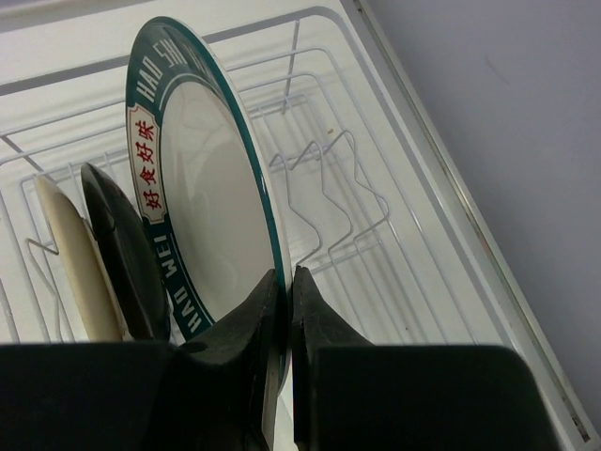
camera to the spot at pixel (399, 162) distance pls
Report lengths in inches. No need to be exact. Tell me briefly.

Approximately 16 in.

camera to the spot at pixel (203, 243) distance pls
Report lengths in inches. No need to be exact. Tell me briefly.

Approximately 8 in.

camera to the spot at pixel (433, 286) distance pls
Report lengths in inches. No need to be exact. Tell me briefly.

Approximately 15 in.

camera to the spot at pixel (100, 300) distance pls
Report lengths in inches. No need to be exact. Tell me briefly.

Approximately 8 in.

